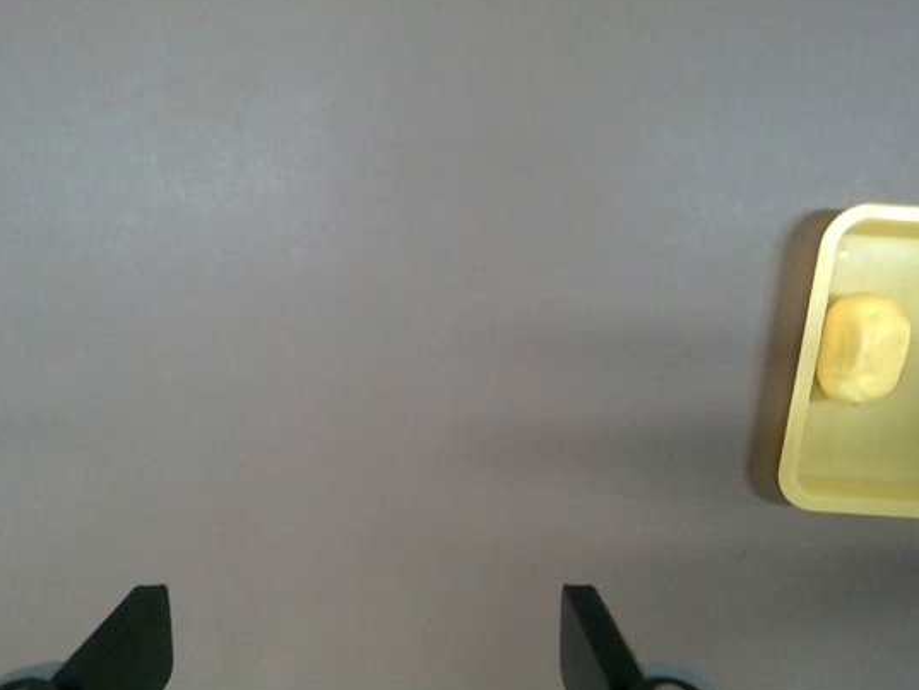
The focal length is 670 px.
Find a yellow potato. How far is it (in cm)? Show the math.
Location: (866, 333)
Endpoints: (852, 403), (874, 294)
Apparent size = √((874 − 852)² + (403 − 294)²) = 111 px
Actual size ≈ 9.1 cm
Depth = focal length × actual size ÷ apparent size = 670 × 9.1 ÷ 111 = 54.9 cm
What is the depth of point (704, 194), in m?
0.555
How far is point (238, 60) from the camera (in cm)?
55.0
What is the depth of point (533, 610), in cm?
62.9
